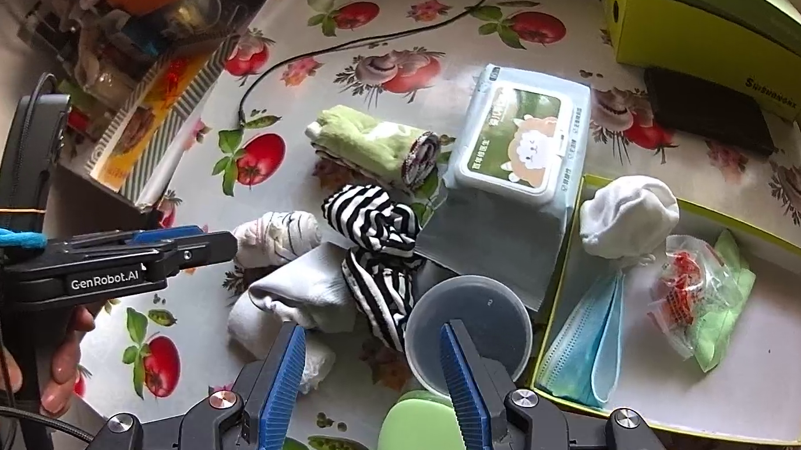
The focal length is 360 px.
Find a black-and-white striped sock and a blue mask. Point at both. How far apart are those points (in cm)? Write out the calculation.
Black-and-white striped sock: pixel (380, 244), depth ≈ 22.8 cm
Blue mask: pixel (586, 343), depth ≈ 18.3 cm
Gap in the image plane ≈ 13.9 cm
Depth gap = 22.8 − 18.3 = 4.5 cm
Straight-line distance = √(gap in the image plane² + depth gap²) = √(13.9² + 4.5²) = 14.6 cm
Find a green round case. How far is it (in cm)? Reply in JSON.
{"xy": [420, 436], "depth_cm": 16.9}
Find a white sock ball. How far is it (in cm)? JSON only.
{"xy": [633, 215], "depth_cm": 15.5}
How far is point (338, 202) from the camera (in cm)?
24.8
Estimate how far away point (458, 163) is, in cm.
21.9
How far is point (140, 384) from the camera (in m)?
0.32
